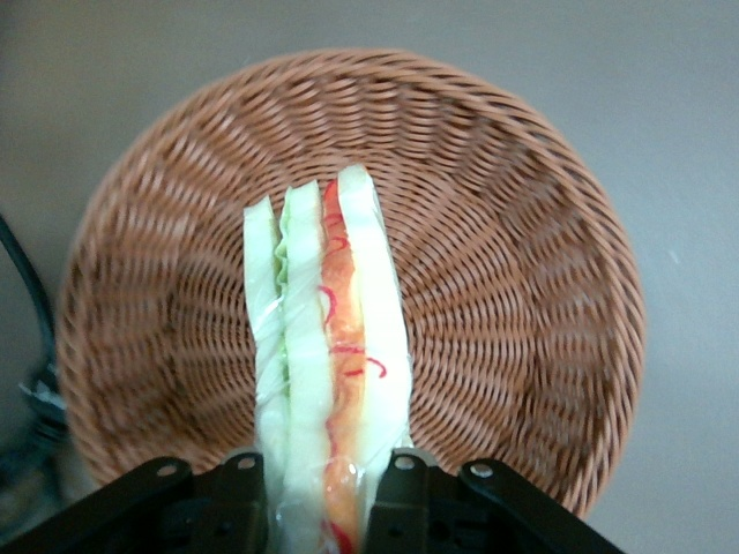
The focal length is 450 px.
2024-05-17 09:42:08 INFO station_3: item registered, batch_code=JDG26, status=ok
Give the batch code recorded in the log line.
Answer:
JDG26
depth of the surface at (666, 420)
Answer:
0.278 m.
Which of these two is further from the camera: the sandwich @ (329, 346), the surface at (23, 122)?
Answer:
The surface at (23, 122).
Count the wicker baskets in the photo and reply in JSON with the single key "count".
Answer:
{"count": 1}
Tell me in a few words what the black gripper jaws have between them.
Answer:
a wrapped sandwich
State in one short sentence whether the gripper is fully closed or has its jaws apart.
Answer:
The gripper is open, with its jaws apart around an item.
